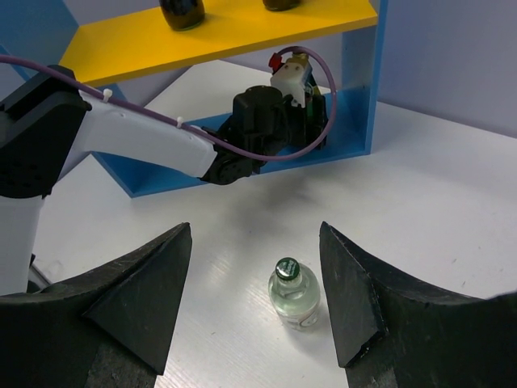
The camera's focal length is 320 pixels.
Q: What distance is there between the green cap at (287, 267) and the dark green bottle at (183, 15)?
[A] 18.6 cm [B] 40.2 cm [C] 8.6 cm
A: B
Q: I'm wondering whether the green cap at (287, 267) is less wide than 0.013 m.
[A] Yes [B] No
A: B
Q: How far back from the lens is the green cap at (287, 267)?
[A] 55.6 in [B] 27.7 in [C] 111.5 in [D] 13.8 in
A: D
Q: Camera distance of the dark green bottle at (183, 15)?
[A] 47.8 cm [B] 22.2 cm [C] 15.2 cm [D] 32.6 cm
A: A
